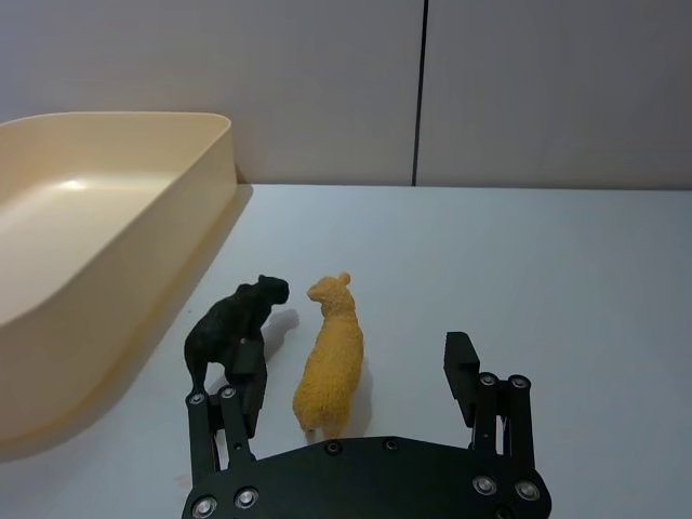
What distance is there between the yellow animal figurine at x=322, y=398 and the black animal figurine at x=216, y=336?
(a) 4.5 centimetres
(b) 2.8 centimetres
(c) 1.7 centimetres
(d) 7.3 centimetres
d

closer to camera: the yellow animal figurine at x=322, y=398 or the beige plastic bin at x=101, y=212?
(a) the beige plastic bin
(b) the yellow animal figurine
b

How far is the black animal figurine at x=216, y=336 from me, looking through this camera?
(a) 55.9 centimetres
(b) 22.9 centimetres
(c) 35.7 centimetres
b

